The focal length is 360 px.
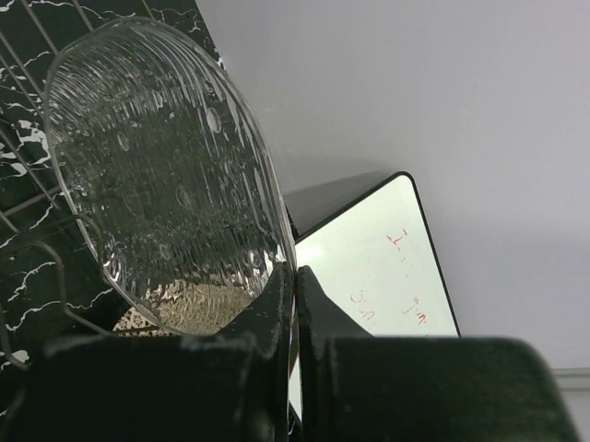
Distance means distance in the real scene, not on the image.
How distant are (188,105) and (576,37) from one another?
1.436ft

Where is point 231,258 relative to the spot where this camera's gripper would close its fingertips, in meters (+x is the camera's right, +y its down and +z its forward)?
(-0.032, -0.003, 0.032)

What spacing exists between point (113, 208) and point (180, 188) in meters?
0.04

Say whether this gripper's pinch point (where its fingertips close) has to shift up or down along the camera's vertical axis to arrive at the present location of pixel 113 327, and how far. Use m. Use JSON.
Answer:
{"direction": "down", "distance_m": 0.060}

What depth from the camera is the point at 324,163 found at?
21.49 inches

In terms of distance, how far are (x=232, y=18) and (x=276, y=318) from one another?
0.51 meters

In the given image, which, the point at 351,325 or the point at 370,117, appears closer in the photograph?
the point at 351,325

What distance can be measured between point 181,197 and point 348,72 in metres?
0.37

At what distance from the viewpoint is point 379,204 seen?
47.1cm

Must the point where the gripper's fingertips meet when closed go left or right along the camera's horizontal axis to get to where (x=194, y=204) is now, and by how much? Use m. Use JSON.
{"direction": "left", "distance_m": 0.051}

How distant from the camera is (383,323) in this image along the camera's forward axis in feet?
1.64

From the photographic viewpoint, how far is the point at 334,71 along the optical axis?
0.48m

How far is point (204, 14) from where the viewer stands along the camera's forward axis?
49.8cm

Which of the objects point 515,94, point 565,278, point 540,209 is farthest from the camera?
point 565,278

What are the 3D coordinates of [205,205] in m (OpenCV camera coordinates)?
(-0.046, -0.010, 0.179)

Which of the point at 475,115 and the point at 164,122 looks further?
the point at 475,115

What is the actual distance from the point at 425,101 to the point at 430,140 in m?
0.05

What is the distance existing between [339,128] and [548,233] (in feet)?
1.06

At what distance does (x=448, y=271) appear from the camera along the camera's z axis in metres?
0.57

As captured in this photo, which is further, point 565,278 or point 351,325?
point 565,278

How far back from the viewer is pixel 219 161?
170 millimetres

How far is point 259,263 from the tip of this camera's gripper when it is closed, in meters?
0.03

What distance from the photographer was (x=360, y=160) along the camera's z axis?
1.726 ft

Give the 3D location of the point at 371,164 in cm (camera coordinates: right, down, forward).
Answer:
(10.6, -8.8, 52.3)

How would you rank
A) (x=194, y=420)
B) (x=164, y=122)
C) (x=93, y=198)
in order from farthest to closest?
(x=93, y=198), (x=164, y=122), (x=194, y=420)

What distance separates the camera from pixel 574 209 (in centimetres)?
46.4

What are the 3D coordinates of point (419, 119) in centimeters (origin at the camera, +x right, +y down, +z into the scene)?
(16.0, -13.9, 47.4)
